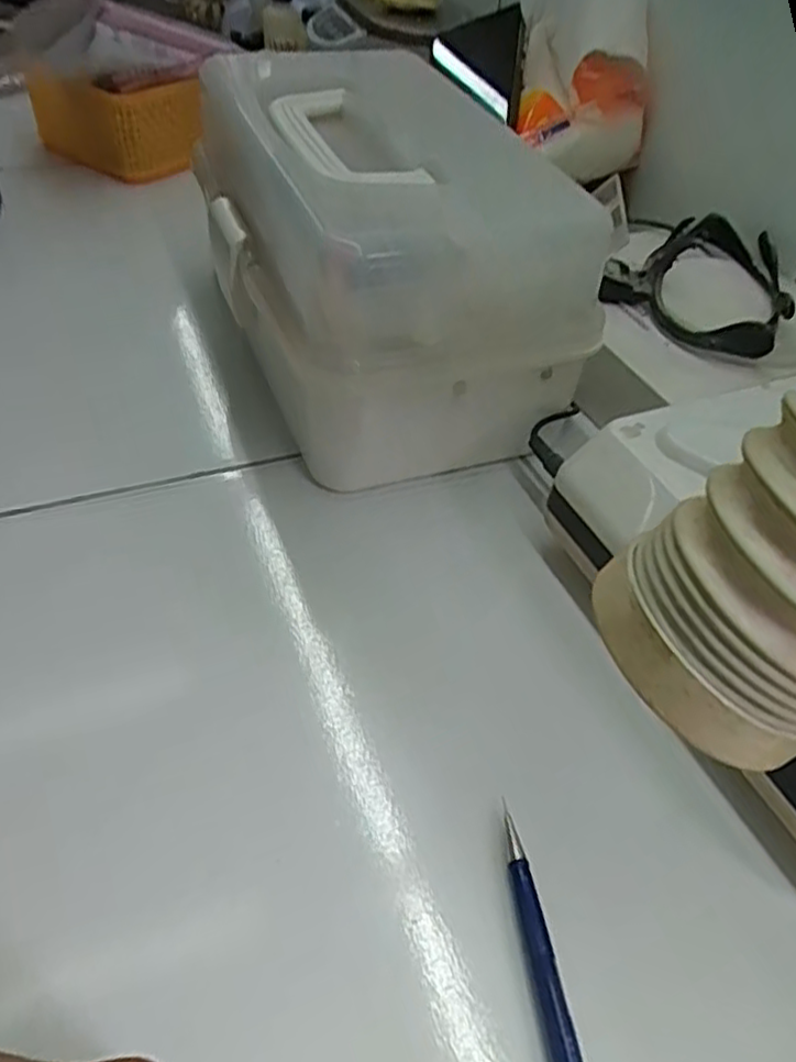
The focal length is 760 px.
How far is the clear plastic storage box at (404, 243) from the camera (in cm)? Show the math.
Opposite edges: (404, 50), (404, 481)
True size ≈ 22.6 cm
Apparent size = 481 - 50 = 431 px
Distance from the camera = focal length × true size / apparent size = 760 × 22.6 / 431 = 39.9 cm
